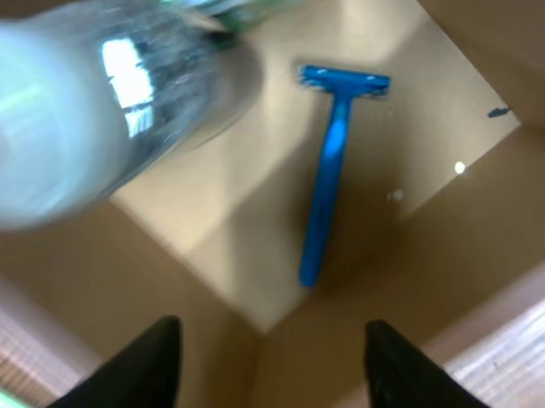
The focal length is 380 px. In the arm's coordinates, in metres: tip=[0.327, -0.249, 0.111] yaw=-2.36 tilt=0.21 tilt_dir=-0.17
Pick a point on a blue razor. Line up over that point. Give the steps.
Blue razor: pixel (326, 173)
Spot straight below the gripper: (301, 202)
Gap right in the picture ~ 0.012 m
Gap up in the picture ~ 0.018 m
Picture right, in the arm's axes = (cos(yaw), sin(yaw)) = (cos(-2.36), sin(-2.36)) = (-0.710, -0.704)
Picture up, in the arm's axes = (-sin(yaw), cos(yaw)) = (0.704, -0.710)
Move = gap right * picture right + gap up * picture up = 0.012 * (-0.710, -0.704) + 0.018 * (0.704, -0.710) = (0.004, -0.021) m
New position = tip + move = (0.327, -0.249) + (0.004, -0.021) = (0.331, -0.270) m
Length of the move = sqrt(0.004**2 + (-0.021)**2) = 0.021 m
Lined up to begin with (within 0.02 m)? 0.021 >= 0.02, so no
